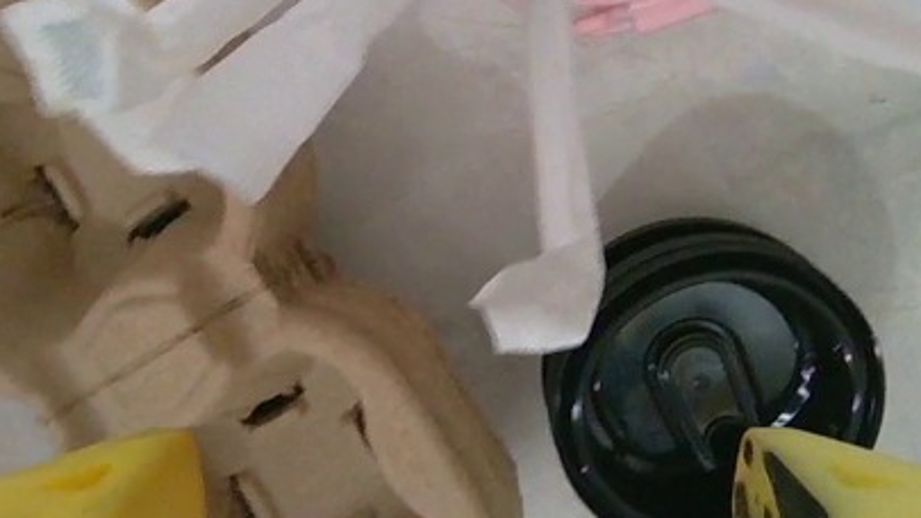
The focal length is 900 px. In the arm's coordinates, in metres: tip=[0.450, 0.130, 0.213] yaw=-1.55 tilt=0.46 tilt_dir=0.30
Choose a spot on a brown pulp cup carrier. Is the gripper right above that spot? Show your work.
Brown pulp cup carrier: at (78, 319)
Going straight down, the gripper lands at: (549, 239)
Offset right in the picture ≈ -0.124 m
Offset up in the picture ≈ -0.014 m
Picture right, in the arm's axes = (cos(yaw), sin(yaw)) = (cos(-1.55), sin(-1.55)) = (0.021, -1.000)
Picture up, in the arm's axes = (-sin(yaw), cos(yaw)) = (1.000, 0.021)
Move = offset right · picture right + offset up · picture up = -0.124 · (0.021, -1.000) + (-0.014) · (1.000, 0.021) = (-0.017, 0.124) m
Goal = tip + move = (0.450, 0.130) + (-0.017, 0.124) = (0.433, 0.254) m
Length of the move = √((-0.017)² + 0.124²) = 0.125 m
Lined up (within 0.02 m)? 0.125 ≥ 0.02, so no
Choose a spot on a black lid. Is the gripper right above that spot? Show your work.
Black lid: at (724, 339)
Going straight down, the gripper lands at: (549, 239)
Offset right in the picture ≈ 0.050 m
Offset up in the picture ≈ -0.025 m
Picture right, in the arm's axes = (cos(yaw), sin(yaw)) = (cos(-1.55), sin(-1.55)) = (0.021, -1.000)
Picture up, in the arm's axes = (-sin(yaw), cos(yaw)) = (1.000, 0.021)
Move = offset right · picture right + offset up · picture up = 0.050 · (0.021, -1.000) + (-0.025) · (1.000, 0.021) = (-0.024, -0.051) m
Goal = tip + move = (0.450, 0.130) + (-0.024, -0.051) = (0.426, 0.079) m
Length of the move = √((-0.024)² + (-0.051)²) = 0.056 m
Lined up (within 0.02 m)? 0.056 ≥ 0.02, so no
